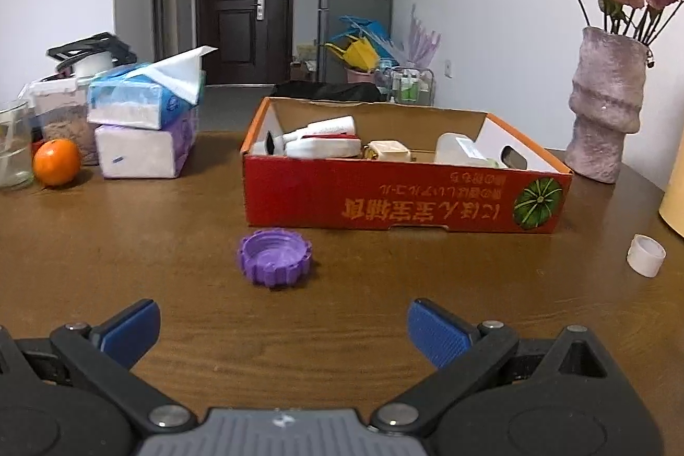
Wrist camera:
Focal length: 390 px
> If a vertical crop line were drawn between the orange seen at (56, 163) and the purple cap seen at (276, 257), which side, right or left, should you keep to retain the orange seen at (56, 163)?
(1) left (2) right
1
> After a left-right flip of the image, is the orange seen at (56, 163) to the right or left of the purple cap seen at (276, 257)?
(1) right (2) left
1
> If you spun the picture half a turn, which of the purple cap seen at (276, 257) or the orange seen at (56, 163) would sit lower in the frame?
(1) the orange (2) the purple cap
1
